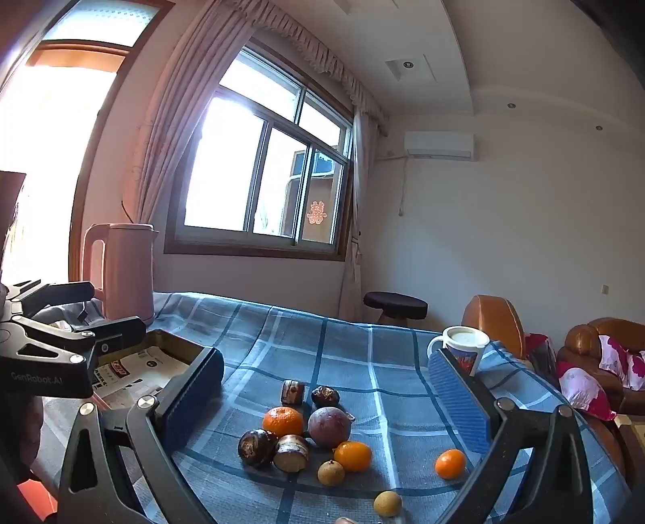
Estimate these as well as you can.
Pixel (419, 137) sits 7.4 ft from the camera.
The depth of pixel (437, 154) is 7.3 ft.
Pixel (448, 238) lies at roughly 7.5 ft from the camera.
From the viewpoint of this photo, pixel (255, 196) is 5.3 ft away.
